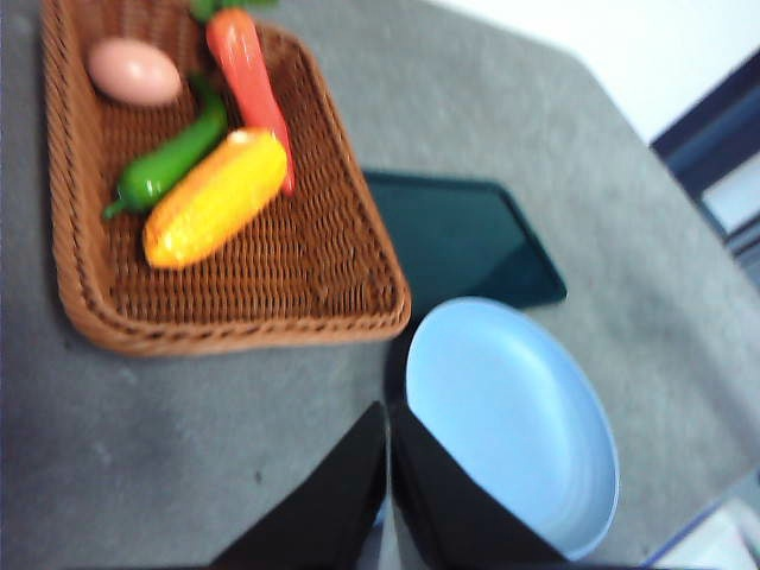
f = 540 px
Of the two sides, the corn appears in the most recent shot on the left.
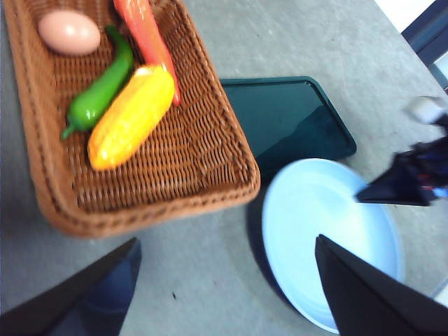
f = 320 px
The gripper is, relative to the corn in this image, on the right.
